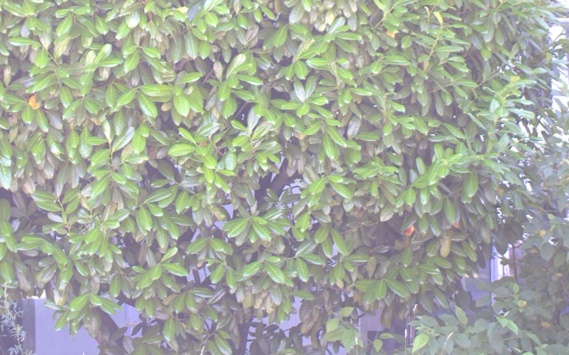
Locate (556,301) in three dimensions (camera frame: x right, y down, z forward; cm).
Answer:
(126, 57, 801)

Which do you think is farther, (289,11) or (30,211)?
(30,211)

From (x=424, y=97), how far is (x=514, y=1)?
2.04ft

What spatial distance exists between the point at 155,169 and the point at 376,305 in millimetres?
1320

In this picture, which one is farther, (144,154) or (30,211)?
(30,211)

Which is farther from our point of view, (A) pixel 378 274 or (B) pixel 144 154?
(A) pixel 378 274

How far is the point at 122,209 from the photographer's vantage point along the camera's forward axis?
667cm

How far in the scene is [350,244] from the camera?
7.15 metres

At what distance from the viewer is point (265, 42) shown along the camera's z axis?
6691 millimetres

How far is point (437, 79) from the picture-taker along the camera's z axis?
6986 millimetres

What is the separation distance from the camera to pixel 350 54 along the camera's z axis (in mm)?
6734

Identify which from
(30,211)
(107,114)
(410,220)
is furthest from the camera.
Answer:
(30,211)

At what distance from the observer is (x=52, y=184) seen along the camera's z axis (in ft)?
22.2

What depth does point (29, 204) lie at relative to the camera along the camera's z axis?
7.00 m

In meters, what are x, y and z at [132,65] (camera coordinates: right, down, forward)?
(-0.57, -0.42, 6.43)

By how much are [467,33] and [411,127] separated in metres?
0.52

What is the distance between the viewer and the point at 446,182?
22.5 ft

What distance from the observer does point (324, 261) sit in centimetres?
708

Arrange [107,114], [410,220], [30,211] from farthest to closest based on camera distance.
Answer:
[30,211]
[410,220]
[107,114]

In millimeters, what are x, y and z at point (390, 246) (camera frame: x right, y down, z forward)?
(465, 297, 7498)

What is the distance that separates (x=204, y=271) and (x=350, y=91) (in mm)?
985

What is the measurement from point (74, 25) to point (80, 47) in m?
0.12

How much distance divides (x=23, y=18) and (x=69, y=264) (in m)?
0.98
